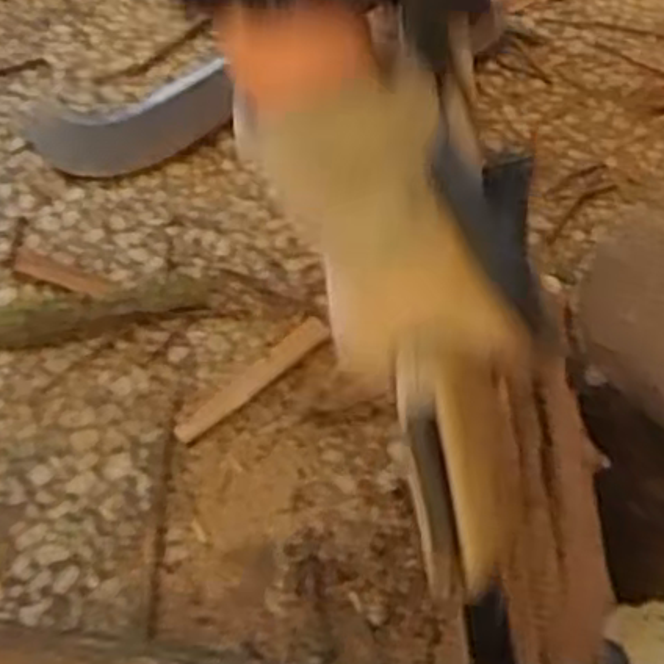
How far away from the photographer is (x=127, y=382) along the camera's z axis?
2.041 ft

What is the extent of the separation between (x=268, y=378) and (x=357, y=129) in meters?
0.328

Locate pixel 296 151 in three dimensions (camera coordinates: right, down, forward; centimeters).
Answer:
(-1.1, -5.6, 30.0)

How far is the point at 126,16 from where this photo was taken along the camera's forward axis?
833 millimetres

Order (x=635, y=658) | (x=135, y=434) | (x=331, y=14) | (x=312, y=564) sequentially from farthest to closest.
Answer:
1. (x=135, y=434)
2. (x=312, y=564)
3. (x=635, y=658)
4. (x=331, y=14)

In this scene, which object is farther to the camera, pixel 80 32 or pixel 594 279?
pixel 80 32

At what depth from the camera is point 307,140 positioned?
11.77 inches

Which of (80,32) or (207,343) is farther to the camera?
(80,32)

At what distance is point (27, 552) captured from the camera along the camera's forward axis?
567 millimetres

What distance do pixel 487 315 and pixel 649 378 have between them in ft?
0.554

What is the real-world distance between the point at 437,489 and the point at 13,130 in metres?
0.558

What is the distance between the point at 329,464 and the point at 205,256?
180 mm

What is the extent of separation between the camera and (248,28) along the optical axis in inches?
11.42

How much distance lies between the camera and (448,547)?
0.326 meters

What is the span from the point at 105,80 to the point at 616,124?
1.345ft

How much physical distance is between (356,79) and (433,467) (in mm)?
127

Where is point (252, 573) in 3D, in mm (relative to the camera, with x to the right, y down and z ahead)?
(-38, 121, 546)

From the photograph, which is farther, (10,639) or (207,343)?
(207,343)

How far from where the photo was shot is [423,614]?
51.9 centimetres

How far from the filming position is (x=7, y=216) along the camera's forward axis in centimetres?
71.1

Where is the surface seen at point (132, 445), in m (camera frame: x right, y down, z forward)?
(-0.111, 0.061, 0.598)

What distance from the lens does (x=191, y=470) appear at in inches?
22.89

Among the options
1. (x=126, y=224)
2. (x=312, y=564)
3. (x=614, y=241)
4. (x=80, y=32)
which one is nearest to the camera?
(x=614, y=241)
